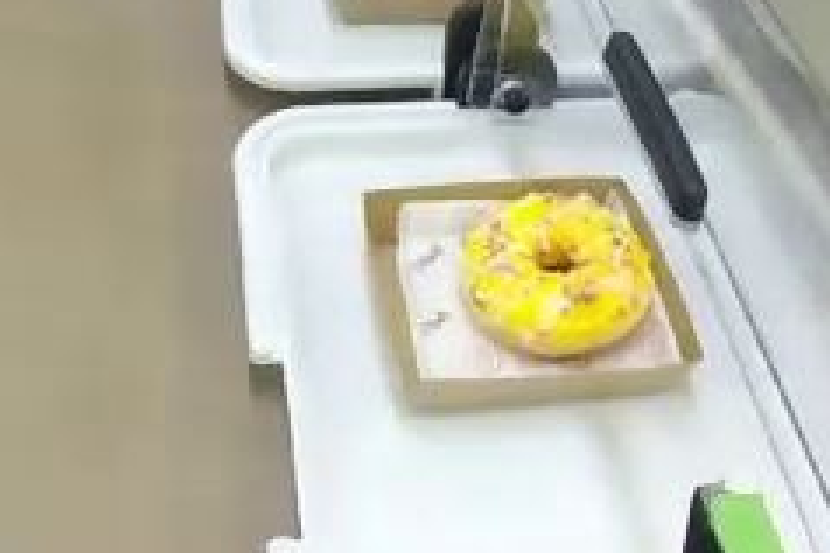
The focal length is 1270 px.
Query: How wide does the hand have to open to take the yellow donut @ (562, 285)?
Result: Roughly 4 inches
